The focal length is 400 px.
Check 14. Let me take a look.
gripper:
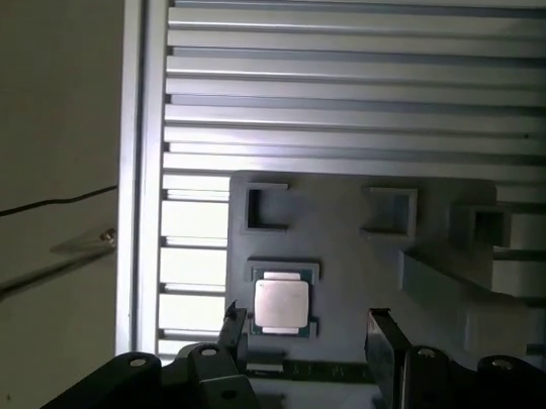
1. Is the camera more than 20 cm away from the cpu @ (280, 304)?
Yes
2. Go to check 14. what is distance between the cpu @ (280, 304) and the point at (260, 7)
Around 24.2 cm, point to point.
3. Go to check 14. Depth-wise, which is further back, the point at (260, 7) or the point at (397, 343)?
It would be the point at (260, 7).
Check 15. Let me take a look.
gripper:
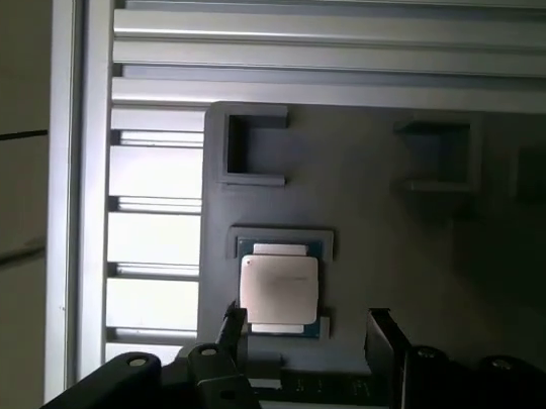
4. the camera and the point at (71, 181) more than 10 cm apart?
Yes
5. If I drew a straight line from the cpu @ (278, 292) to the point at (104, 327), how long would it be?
Best guess: 11.1 cm.
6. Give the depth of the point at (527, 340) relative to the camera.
I'd say 23.0 cm.
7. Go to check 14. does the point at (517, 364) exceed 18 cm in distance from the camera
No
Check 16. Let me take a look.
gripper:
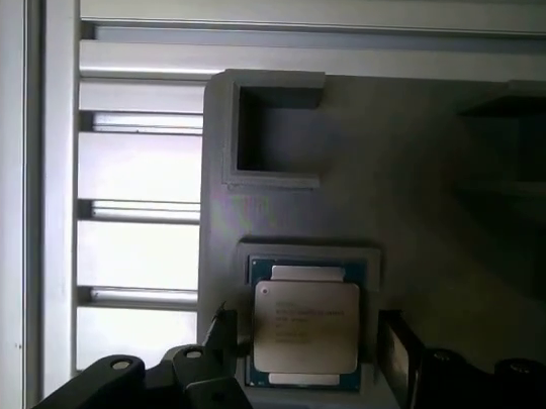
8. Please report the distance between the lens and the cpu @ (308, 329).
Looks like 15.9 cm.
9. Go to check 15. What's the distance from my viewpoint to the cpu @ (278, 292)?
21.6 cm or so.
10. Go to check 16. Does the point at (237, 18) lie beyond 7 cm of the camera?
Yes
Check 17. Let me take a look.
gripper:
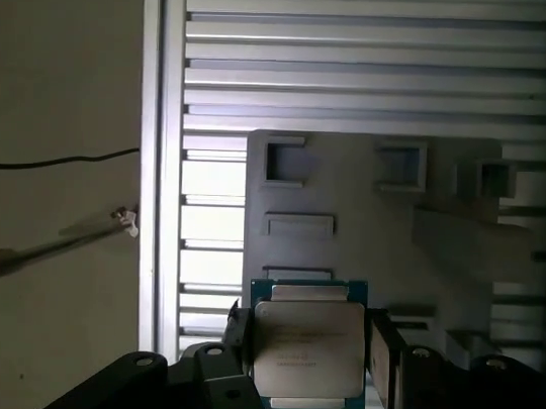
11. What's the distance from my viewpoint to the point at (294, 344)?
15.3 cm from the camera.
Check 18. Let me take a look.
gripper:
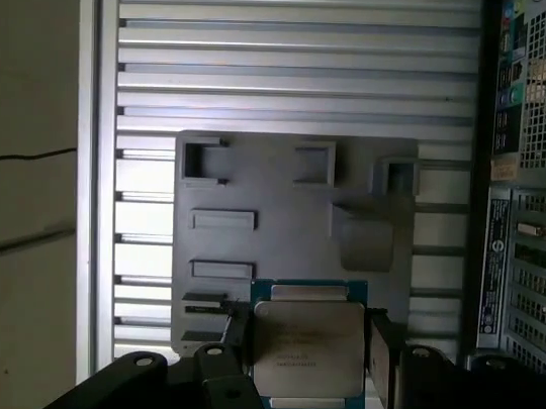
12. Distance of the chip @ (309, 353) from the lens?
About 15.5 cm from the camera.
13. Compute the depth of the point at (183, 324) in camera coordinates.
I'd estimate 37.0 cm.
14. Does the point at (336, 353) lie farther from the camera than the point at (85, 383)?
Yes
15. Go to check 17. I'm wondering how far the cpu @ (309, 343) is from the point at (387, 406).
It comes to 4.0 cm.
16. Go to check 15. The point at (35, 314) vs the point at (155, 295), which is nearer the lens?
The point at (155, 295), it seems.
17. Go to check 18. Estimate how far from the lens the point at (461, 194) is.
Maybe 36.1 cm.
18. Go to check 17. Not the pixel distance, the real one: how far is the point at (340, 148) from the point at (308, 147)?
That's roughly 2.7 cm.
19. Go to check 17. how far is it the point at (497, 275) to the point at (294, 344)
About 12.1 cm.
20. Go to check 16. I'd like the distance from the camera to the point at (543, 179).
Roughly 15.1 cm from the viewpoint.
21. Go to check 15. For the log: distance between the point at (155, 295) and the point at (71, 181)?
Roughly 8.4 cm in a straight line.
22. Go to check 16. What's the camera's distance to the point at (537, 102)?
13.8 cm, roughly.
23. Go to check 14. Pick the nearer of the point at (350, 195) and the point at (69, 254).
The point at (350, 195) is closest.
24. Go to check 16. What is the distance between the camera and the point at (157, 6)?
The point at (157, 6) sits about 17.3 cm away.
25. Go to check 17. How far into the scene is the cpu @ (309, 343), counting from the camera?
15.3 cm from the camera.
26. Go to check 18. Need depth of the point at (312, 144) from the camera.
32.3 cm, roughly.
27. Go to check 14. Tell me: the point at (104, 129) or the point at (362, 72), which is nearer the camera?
It looks like the point at (362, 72) is nearer.
